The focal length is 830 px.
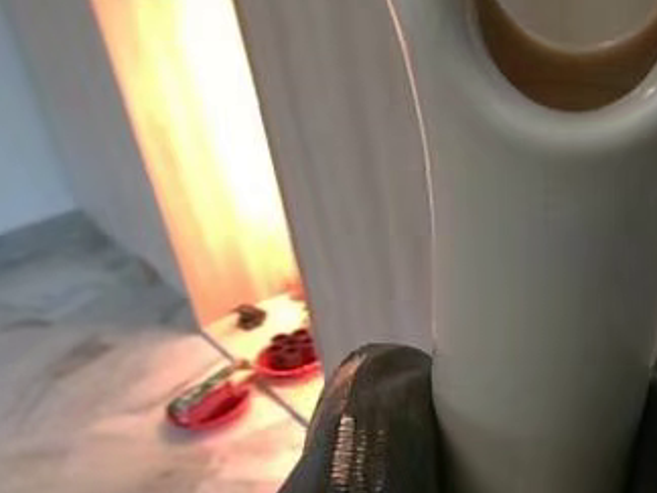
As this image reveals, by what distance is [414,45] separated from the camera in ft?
0.206

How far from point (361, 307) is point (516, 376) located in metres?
0.967

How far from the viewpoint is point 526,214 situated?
0.063m

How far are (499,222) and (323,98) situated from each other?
0.868m

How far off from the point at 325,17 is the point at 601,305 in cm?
82.8

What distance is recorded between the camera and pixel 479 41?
62mm

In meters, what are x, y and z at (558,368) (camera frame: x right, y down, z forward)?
(0.019, 0.010, 0.068)

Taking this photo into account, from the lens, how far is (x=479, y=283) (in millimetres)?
68

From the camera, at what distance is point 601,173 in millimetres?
60

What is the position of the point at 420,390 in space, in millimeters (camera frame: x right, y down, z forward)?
(9, 14, 78)

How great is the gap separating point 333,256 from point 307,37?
27.4 cm

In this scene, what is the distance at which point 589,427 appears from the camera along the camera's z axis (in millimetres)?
71

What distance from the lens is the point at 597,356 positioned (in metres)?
0.067

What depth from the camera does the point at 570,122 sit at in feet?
0.198

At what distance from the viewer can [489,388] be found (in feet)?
0.232

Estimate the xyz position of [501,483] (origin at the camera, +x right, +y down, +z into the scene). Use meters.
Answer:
(0.016, 0.022, 0.075)
